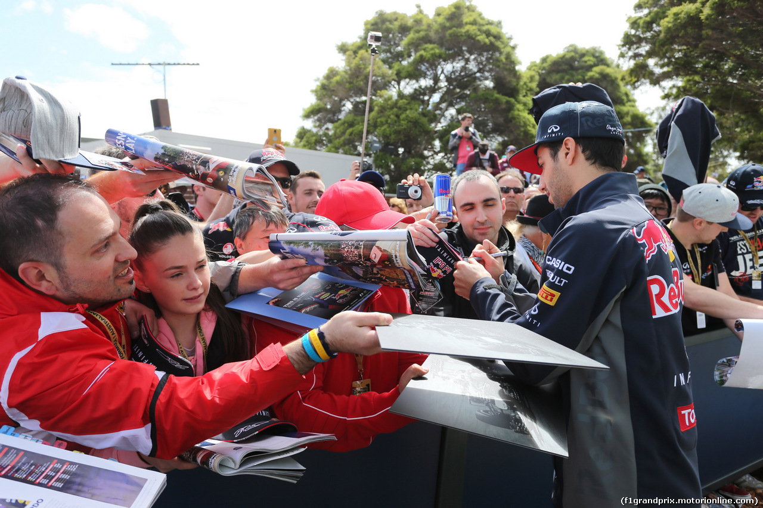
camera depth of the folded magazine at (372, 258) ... 0.93 meters
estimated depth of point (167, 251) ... 1.09 meters
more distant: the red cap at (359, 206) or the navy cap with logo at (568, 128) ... the red cap
